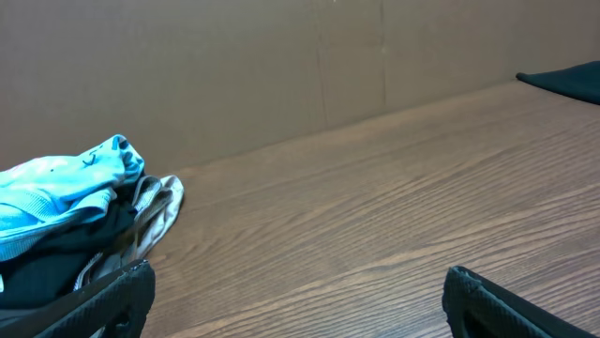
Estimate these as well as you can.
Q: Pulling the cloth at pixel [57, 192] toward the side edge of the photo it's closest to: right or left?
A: left
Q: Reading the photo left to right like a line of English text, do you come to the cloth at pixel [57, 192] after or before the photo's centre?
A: before
